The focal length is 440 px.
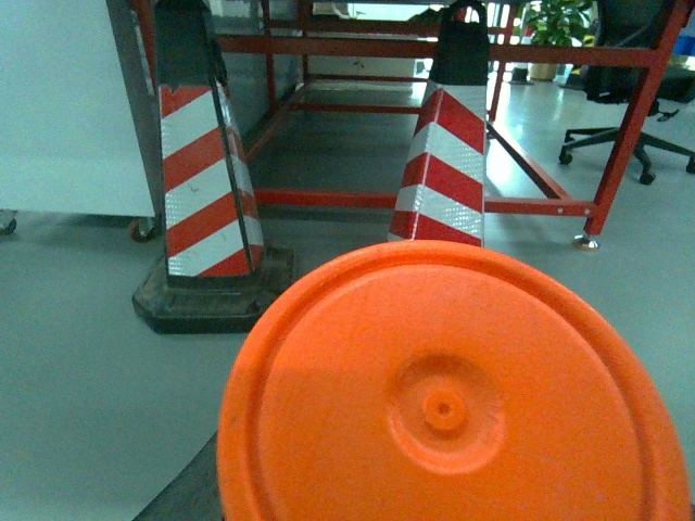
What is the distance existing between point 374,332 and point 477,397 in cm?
2.1

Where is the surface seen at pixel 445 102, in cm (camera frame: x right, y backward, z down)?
(18.4, -87.8, -34.0)

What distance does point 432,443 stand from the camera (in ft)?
0.241

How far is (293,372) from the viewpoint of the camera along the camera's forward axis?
7.9 centimetres

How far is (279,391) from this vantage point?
0.079m

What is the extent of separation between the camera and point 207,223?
937mm

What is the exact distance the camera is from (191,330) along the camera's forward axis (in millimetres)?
967

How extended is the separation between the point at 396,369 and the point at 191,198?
0.919 metres

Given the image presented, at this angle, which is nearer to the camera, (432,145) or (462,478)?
(462,478)

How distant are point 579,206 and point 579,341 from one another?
1.401 metres

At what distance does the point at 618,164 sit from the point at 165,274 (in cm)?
125.8

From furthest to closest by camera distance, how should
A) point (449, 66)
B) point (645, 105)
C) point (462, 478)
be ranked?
point (645, 105) → point (449, 66) → point (462, 478)

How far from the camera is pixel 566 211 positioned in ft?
4.324

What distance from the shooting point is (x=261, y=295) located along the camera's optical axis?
100.0 centimetres

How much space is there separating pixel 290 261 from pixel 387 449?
109.0 cm

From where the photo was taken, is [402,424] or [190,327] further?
[190,327]

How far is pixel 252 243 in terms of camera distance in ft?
3.283

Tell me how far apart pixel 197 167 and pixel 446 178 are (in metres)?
0.522

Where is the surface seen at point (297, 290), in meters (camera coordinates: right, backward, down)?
(-0.011, -0.082, 0.004)

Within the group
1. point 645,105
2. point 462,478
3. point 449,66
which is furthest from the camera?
point 645,105

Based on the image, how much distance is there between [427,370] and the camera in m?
0.078

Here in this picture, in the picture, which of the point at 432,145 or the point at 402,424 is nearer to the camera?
the point at 402,424

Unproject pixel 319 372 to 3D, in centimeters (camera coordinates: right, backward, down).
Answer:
(-0.6, -7.9, 1.9)
